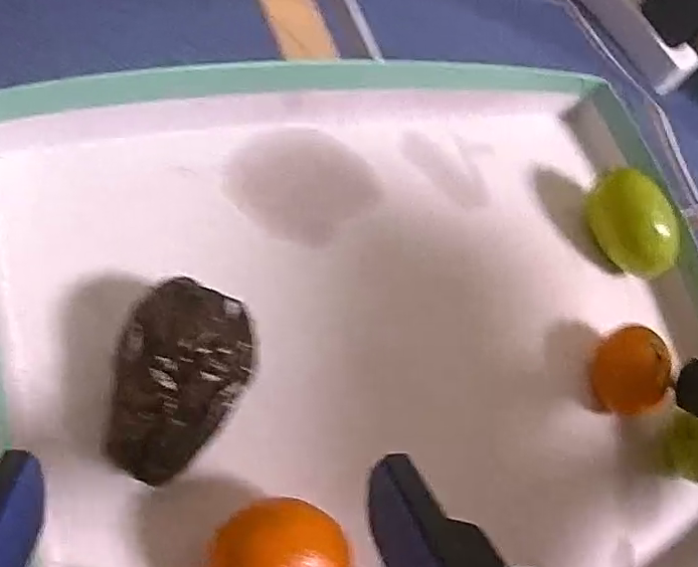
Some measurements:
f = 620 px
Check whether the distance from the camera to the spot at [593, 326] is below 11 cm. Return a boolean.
False
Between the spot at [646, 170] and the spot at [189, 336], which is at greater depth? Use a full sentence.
Out of the spot at [646, 170] and the spot at [189, 336], the one further from the camera is the spot at [646, 170].
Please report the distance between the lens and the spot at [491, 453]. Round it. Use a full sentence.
The photo places the spot at [491, 453] at a depth of 21 cm.
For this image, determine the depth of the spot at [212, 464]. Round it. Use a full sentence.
The camera sees the spot at [212, 464] at a depth of 17 cm.
